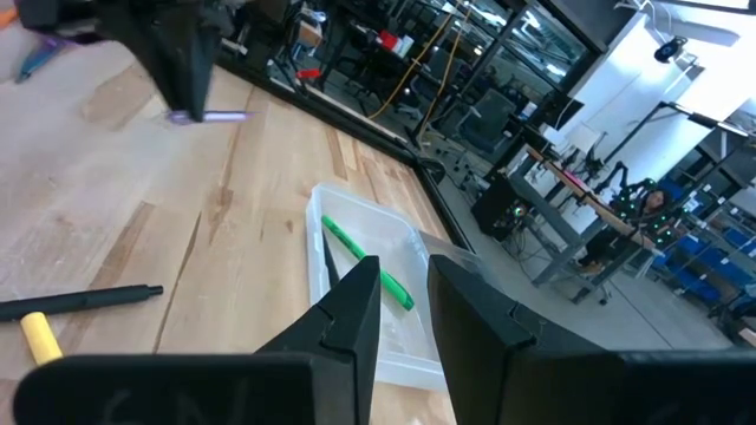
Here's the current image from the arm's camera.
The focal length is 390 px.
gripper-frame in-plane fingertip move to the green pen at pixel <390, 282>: 4 mm right, then 143 mm down
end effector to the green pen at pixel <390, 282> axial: 236 mm
